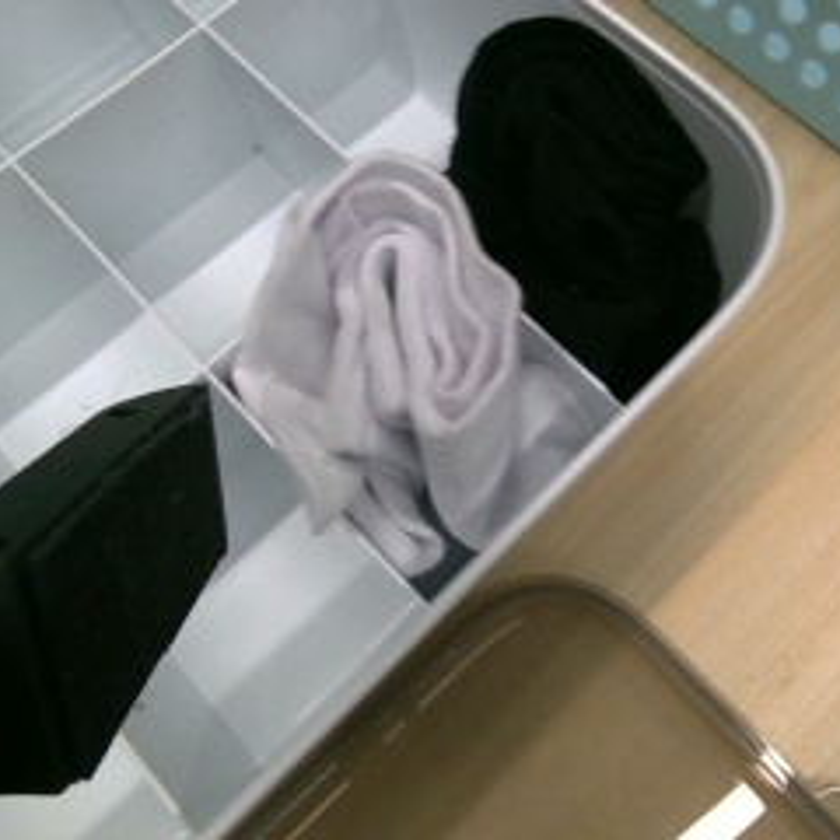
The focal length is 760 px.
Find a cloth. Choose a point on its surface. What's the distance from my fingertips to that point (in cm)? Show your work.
Where the fingertips would meet: pixel (574, 433), depth ≈ 11.2 cm
Cloth: pixel (397, 397), depth ≈ 15.7 cm
Ahead = object depth - fingertip depth = 15.7 - 11.2 = 4.5 cm
Right of the fingertips ≈ -3.2 cm
Down from the fingertips ≈ -0.7 cm
Total distance = sqrt(ahead^2 + right^2 + down^2) = sqrt(4.5^2 + (-3.2)^2 + (-0.7)^2) = 5.6 cm
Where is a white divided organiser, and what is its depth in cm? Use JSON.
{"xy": [47, 159], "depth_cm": 19.6}
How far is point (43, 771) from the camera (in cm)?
6.4
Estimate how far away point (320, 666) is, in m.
0.206
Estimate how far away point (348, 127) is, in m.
0.256
